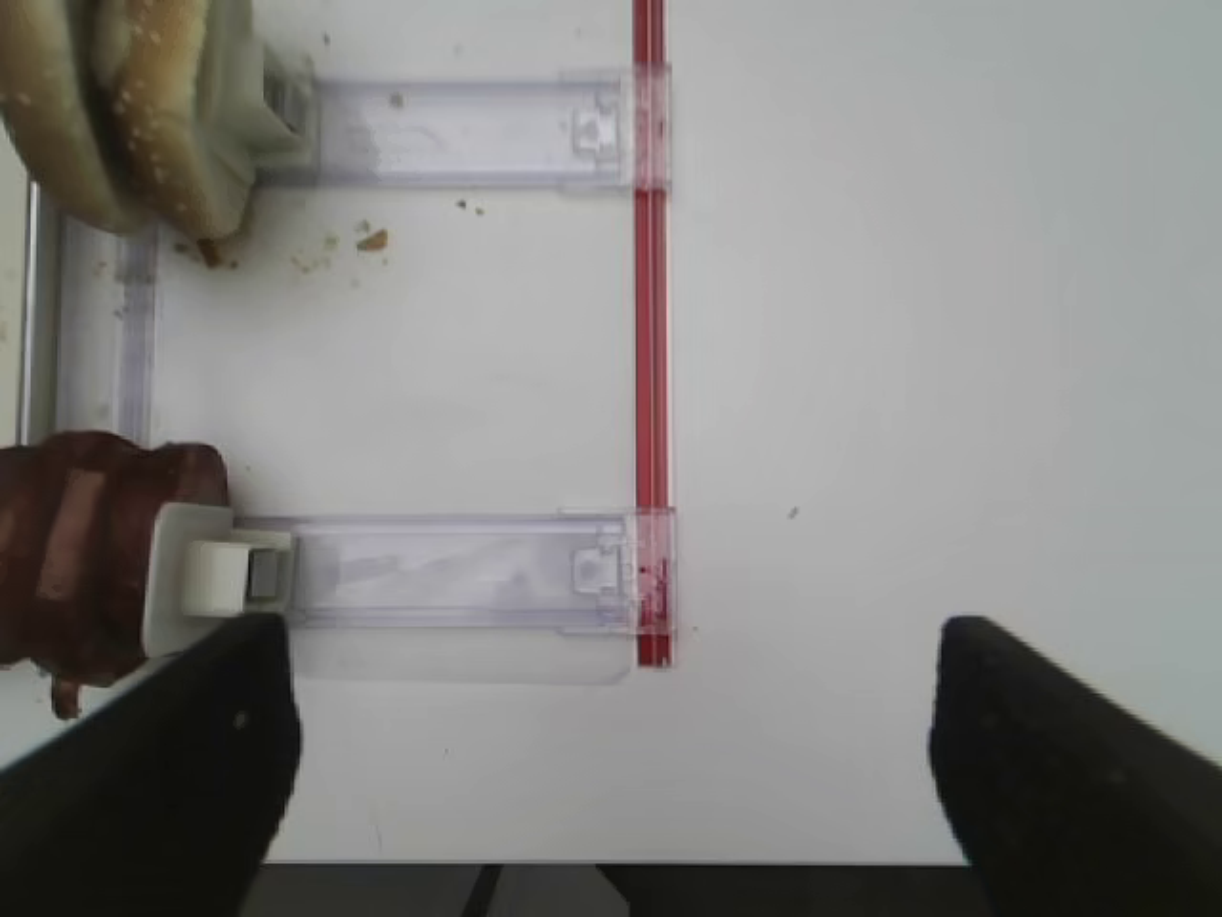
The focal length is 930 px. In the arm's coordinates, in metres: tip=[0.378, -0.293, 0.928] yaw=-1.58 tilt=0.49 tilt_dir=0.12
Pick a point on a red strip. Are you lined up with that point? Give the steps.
Red strip: pixel (655, 648)
Spot straight below the gripper: (647, 594)
Error right in the picture ≈ 0.002 m
Error up in the picture ≈ -0.017 m
Picture right, in the arm's axes = (cos(yaw), sin(yaw)) = (cos(-1.58), sin(-1.58)) = (-0.009, -1.000)
Picture up, in the arm's axes = (-sin(yaw), cos(yaw)) = (1.000, -0.009)
Move = error right × picture right + error up × picture up = 0.002 × (-0.009, -1.000) + (-0.017) × (1.000, -0.009) = (-0.017, -0.002) m
Goal = tip + move = (0.378, -0.293) + (-0.017, -0.002) = (0.361, -0.295) m
Distance to move = √((-0.017)² + (-0.002)²) = 0.017 m
Lined up (within 0.02 m)? 0.017 < 0.02, so yes
